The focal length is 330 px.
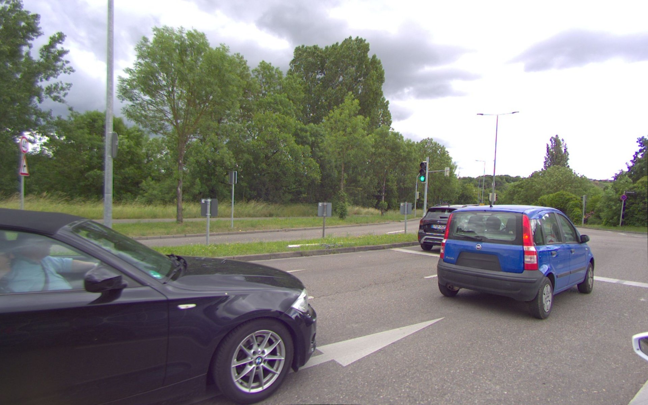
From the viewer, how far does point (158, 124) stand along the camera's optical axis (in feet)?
56.5

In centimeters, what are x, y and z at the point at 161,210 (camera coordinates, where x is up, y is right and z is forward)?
(-35, -1127, 2273)

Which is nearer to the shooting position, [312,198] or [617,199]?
[617,199]

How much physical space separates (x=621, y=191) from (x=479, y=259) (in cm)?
3125

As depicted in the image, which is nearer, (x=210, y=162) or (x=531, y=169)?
(x=210, y=162)

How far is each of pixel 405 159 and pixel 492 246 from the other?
3050 centimetres

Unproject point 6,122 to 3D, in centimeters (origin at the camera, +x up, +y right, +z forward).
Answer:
(865, -3492, 3630)

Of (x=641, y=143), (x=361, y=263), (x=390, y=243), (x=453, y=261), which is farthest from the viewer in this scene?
(x=641, y=143)

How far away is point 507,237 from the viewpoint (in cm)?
448

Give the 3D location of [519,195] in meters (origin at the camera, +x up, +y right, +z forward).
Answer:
(2.02, 43.72, 75.21)

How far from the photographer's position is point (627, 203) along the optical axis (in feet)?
88.6

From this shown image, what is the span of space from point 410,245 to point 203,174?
21278 millimetres

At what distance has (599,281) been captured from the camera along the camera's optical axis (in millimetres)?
6729

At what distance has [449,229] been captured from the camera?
17.2ft

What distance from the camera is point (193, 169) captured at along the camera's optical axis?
91.8 ft

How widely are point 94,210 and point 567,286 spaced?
23288 mm

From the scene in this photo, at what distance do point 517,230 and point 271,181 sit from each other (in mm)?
30297

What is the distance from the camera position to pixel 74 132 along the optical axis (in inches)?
1374

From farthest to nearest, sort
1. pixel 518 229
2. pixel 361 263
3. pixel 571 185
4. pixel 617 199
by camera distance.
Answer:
1. pixel 571 185
2. pixel 617 199
3. pixel 361 263
4. pixel 518 229

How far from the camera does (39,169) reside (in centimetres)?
3608

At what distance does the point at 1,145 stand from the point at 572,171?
77.1 metres

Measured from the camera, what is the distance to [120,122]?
126ft

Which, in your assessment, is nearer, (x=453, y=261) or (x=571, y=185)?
(x=453, y=261)
